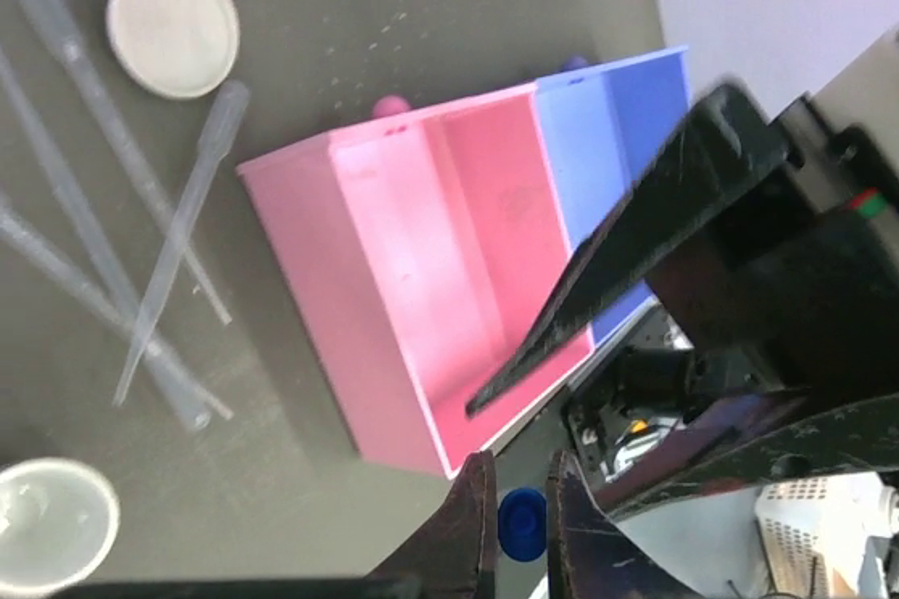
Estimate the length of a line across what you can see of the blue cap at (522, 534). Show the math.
True size ≈ 1.3 cm
Edges: (522, 488), (522, 561)
Size in pixels = 561 − 488 = 73 px
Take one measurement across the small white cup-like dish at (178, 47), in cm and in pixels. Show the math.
True size ≈ 5.0 cm
Edges: (113, 49), (237, 49)
Size in pixels = 237 − 113 = 124 px
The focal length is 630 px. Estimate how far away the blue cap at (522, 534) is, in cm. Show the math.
Depth = focal length × true size ÷ size in pixels = 630 × 1.3 ÷ 73 = 11.2 cm
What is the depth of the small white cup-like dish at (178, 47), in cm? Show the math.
Depth = focal length × true size ÷ size in pixels = 630 × 5.0 ÷ 124 = 25.4 cm
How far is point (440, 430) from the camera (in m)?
0.363
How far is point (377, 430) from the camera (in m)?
0.333
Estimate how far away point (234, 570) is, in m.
0.302
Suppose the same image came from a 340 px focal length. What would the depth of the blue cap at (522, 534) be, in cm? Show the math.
Depth = focal length × true size ÷ size in pixels = 340 × 1.3 ÷ 73 = 6.1 cm
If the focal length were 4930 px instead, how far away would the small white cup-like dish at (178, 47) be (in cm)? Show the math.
Depth = focal length × true size ÷ size in pixels = 4930 × 5.0 ÷ 124 = 198.8 cm
